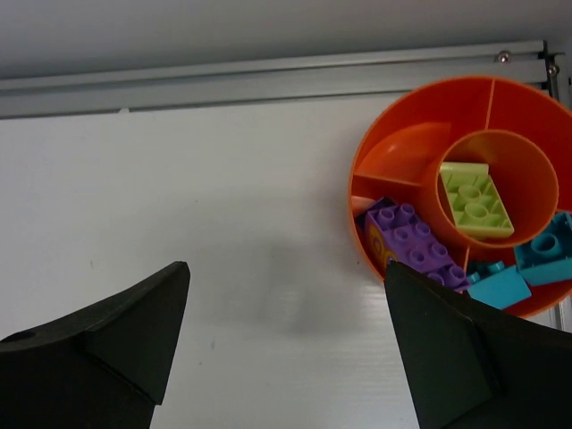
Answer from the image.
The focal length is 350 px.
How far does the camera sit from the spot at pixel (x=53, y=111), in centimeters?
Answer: 34.0
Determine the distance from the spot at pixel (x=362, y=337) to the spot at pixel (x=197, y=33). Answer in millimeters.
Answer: 300
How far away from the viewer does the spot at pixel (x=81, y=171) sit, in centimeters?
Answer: 32.8
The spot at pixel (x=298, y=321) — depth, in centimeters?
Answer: 29.5
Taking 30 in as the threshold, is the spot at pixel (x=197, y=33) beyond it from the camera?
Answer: No.
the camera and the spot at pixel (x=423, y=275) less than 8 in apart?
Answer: Yes.
